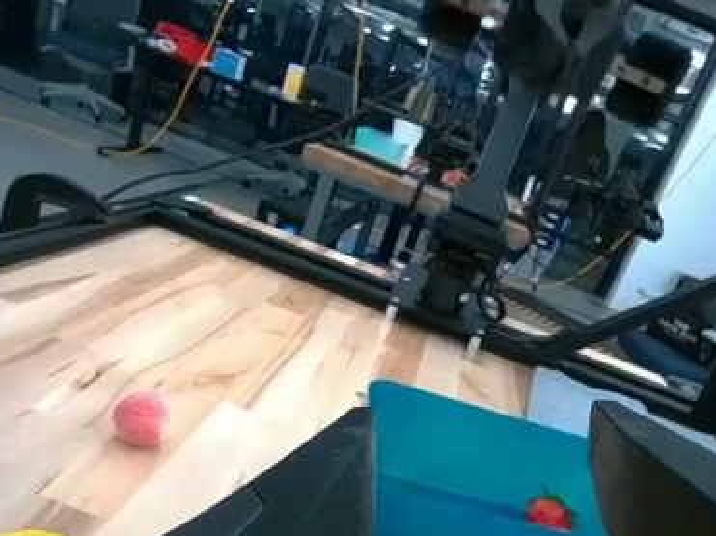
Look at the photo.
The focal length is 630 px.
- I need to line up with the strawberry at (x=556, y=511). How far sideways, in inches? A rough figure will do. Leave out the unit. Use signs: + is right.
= 3
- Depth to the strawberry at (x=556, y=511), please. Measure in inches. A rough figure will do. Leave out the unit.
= 17
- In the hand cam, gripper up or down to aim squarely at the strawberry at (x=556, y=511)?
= down
